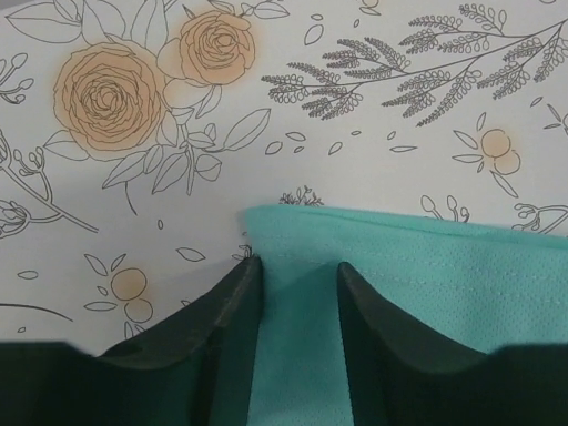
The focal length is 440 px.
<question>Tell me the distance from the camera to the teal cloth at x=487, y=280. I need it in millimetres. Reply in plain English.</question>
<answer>149 millimetres or so.</answer>
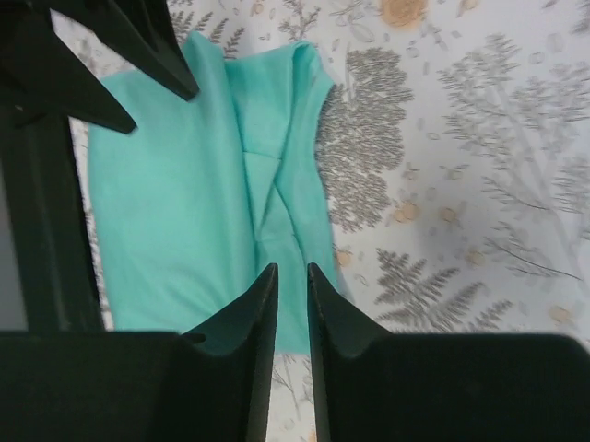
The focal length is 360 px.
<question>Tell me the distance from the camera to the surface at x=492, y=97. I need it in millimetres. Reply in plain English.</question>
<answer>227 millimetres or so.</answer>
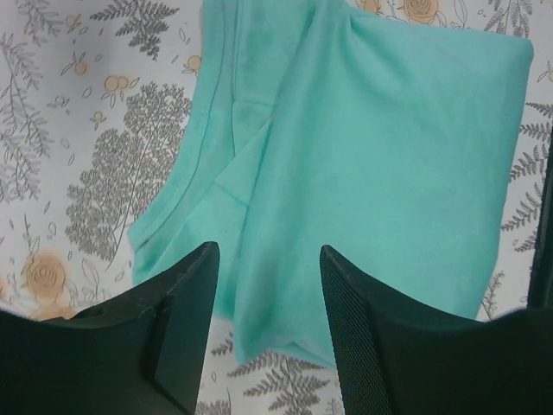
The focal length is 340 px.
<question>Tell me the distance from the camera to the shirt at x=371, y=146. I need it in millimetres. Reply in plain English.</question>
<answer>215 millimetres or so.</answer>
